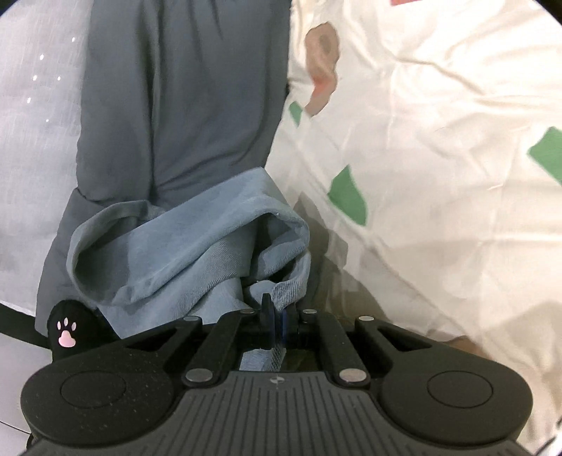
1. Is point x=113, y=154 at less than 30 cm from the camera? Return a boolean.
false
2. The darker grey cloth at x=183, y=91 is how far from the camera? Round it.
36 cm
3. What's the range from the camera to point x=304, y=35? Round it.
31 cm
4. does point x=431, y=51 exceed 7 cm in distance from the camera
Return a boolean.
true
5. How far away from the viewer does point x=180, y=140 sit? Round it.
39 cm
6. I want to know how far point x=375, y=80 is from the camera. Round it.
22 cm
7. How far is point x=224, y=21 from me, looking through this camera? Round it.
30 cm
